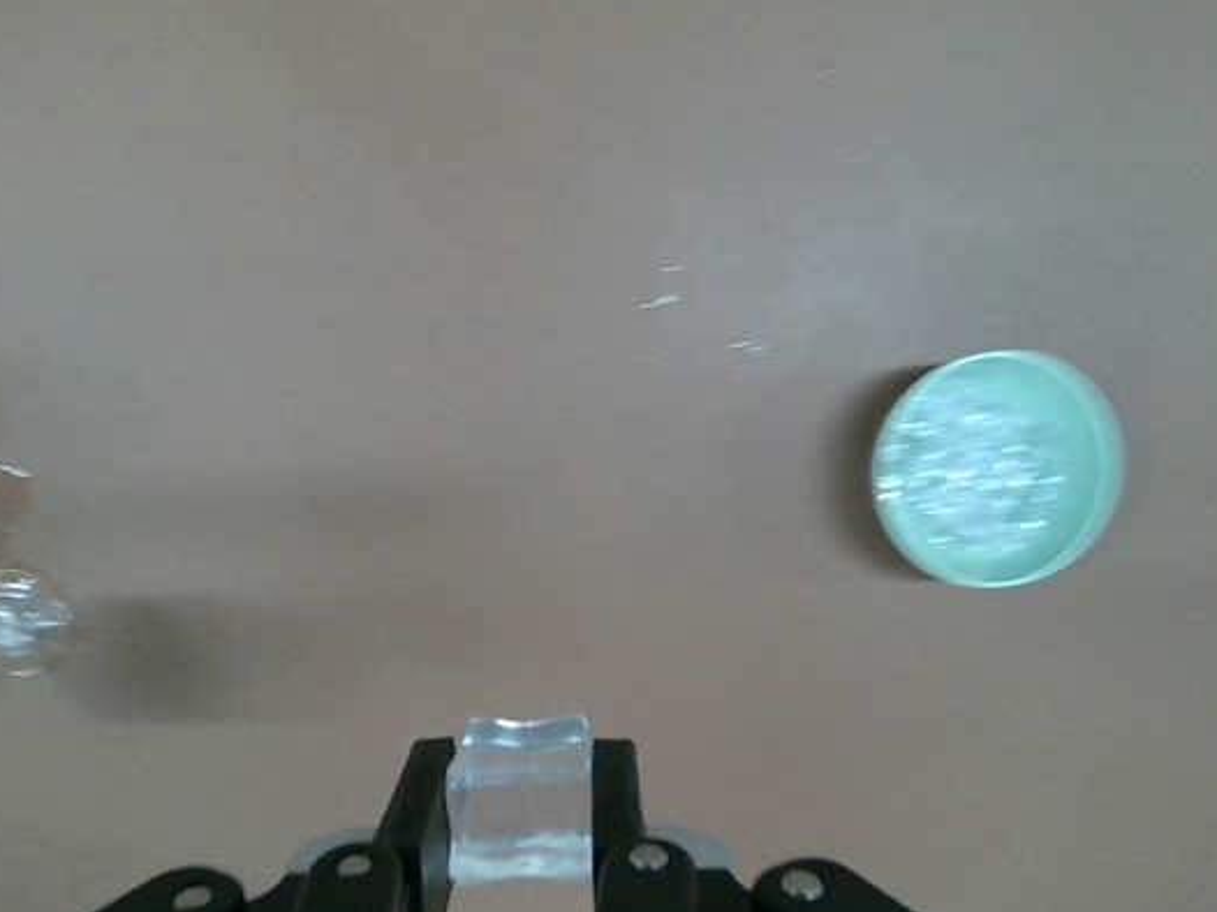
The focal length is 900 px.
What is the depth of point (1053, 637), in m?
0.56
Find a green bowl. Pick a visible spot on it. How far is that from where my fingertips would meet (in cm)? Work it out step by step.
Where the fingertips would meet: at (522, 788), depth ≈ 16.4 cm
Green bowl: at (1000, 452), depth ≈ 53.0 cm
Ahead = object depth - fingertip depth = 53.0 - 16.4 = 36.6 cm
Right of the fingertips ≈ 26.0 cm
Down from the fingertips ≈ -6.5 cm
Straight-line distance = √(ahead² + right² + down²) = √(36.6² + 26.0² + (-6.5)²) = 45.4 cm
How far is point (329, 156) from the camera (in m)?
0.54
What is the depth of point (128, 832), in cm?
58.0
